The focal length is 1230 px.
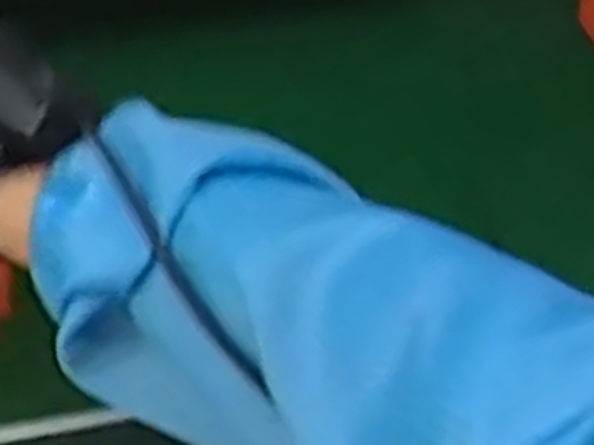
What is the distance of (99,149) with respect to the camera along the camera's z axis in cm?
43.1

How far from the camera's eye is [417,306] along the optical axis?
1.228ft

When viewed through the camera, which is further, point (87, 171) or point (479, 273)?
point (87, 171)

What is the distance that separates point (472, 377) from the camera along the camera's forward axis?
0.357 metres

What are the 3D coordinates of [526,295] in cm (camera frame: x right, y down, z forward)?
(7.1, 2.3, 37.8)

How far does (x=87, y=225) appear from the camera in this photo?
1.392 feet

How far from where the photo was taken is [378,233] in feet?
1.290

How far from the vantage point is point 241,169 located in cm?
42.2

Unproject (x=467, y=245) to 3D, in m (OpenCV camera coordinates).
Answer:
(0.055, 0.007, 0.396)

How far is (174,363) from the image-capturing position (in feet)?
1.418

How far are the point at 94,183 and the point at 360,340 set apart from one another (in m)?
0.113

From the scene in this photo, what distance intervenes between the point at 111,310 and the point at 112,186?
4.4 centimetres

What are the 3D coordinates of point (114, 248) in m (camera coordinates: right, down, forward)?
(-0.061, 0.009, 0.422)

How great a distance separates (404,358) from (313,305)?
0.114 ft

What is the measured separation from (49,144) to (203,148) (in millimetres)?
53

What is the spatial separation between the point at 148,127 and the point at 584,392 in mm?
179

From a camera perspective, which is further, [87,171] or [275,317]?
[87,171]

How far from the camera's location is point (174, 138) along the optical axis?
42.9 centimetres

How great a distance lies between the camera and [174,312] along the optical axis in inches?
16.56

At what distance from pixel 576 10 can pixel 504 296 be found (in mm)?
404
